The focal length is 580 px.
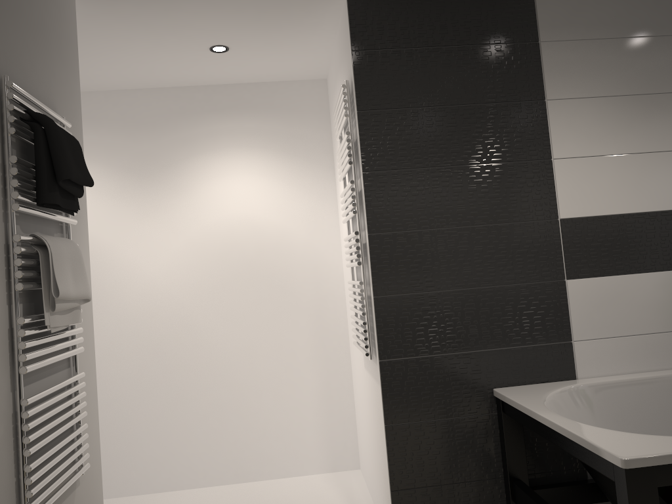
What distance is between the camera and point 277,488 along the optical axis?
3.47 metres

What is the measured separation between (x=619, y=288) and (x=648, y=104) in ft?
2.92

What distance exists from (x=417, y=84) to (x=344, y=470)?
7.95ft

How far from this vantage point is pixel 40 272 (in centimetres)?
178

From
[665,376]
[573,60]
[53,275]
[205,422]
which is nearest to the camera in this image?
[53,275]

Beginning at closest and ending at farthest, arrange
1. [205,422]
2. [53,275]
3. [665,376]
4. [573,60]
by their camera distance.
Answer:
[53,275] → [665,376] → [573,60] → [205,422]

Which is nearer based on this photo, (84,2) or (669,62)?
(84,2)

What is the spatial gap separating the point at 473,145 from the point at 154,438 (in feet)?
8.48

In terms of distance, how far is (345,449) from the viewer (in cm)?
368

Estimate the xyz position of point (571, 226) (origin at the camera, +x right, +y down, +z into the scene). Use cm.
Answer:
(109, -3, 268)

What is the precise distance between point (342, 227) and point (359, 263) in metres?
0.97

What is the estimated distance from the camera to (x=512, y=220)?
2657mm

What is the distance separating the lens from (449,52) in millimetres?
2691

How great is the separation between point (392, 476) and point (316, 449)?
124cm

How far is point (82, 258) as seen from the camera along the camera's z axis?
2.01 metres

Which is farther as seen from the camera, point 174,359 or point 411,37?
point 174,359

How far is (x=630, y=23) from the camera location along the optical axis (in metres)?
2.78

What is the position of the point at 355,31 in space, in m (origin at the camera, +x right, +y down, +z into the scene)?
(0.09, -0.92, 2.66)

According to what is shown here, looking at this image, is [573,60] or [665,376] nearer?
[665,376]

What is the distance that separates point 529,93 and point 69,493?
2.48 metres

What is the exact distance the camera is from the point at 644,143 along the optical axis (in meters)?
2.74

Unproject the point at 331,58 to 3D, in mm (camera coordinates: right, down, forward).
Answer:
(-26, -1042, 3480)

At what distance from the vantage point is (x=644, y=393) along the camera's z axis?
255 centimetres
